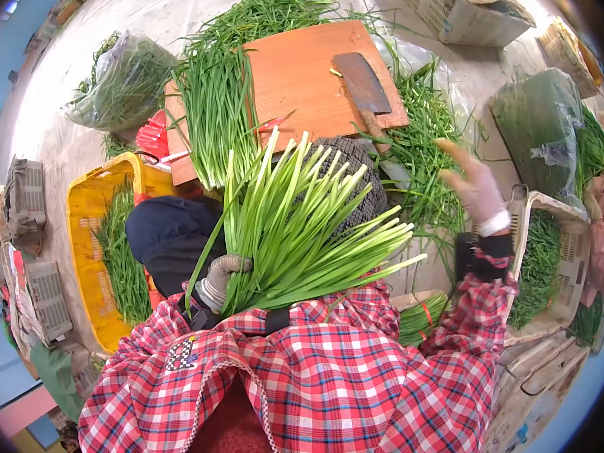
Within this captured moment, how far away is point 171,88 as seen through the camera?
1.675ft

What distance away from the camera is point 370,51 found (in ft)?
1.511

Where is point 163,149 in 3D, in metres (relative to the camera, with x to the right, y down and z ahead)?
(-0.501, -0.280, 0.702)

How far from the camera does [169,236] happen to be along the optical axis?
16.22 inches

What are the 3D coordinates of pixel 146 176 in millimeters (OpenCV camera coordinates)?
(-438, -143, 541)

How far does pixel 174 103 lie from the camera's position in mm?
521

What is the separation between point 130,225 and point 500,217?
0.637 m

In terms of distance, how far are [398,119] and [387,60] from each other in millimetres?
279

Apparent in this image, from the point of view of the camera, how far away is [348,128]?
0.484 m

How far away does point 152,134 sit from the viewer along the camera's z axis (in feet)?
2.226

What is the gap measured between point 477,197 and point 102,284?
1.175m

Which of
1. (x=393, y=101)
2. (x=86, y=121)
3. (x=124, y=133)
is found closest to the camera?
(x=393, y=101)

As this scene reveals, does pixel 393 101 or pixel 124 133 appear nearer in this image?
pixel 393 101

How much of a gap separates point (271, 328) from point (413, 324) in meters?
0.675

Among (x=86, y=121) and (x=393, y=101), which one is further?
(x=86, y=121)

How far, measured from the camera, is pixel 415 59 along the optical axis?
0.550m

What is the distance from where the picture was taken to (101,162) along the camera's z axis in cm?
91.9

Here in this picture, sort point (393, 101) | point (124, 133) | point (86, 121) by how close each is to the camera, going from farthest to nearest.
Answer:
point (124, 133), point (86, 121), point (393, 101)

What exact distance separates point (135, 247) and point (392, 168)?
25.29 inches

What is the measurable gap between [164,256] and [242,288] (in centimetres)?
20.8

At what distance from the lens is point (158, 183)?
597 mm

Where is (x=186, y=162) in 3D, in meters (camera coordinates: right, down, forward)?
(-0.291, -0.163, 0.518)
